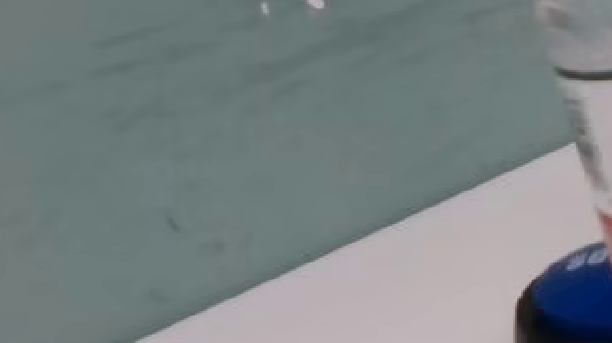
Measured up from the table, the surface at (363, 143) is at 1.8 in.
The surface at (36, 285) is 1.7 in above the table.
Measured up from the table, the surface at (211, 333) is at 0.0 in.
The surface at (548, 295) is 1.5 in above the table.
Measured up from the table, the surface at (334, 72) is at 3.3 in.
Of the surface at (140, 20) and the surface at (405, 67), the surface at (140, 20) is higher.
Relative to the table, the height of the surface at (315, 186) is 1.3 in.
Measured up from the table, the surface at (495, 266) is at 0.0 in.
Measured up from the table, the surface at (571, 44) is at 5.3 in.
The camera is 7.6 in above the table.
